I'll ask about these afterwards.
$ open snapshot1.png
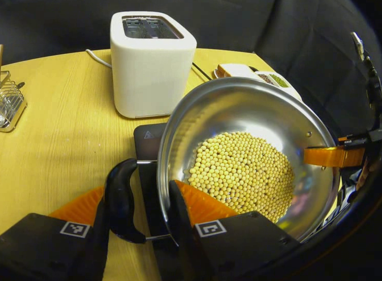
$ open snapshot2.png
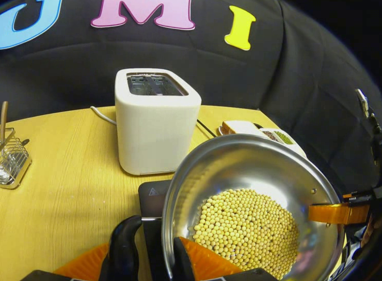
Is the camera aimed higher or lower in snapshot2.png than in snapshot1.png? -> higher
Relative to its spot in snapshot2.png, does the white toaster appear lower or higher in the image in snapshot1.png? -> higher
